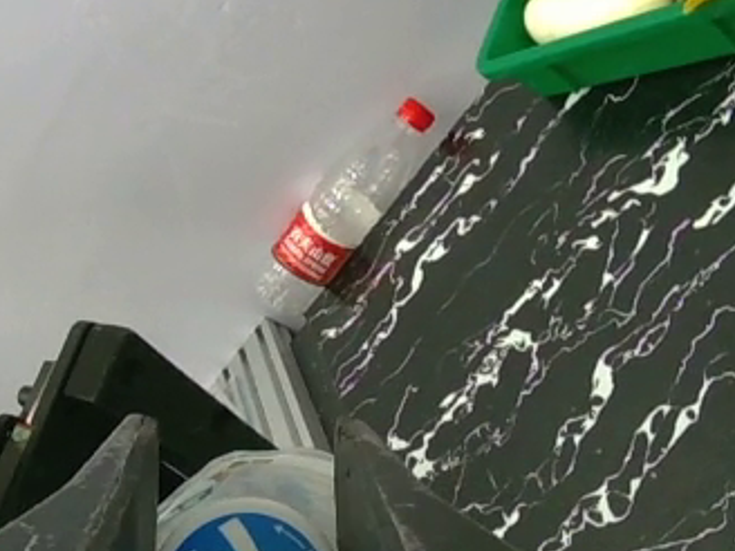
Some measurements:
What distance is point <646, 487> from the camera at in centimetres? around 48.5 centimeters
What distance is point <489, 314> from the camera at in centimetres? around 64.4 centimeters
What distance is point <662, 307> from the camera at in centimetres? around 53.2 centimeters
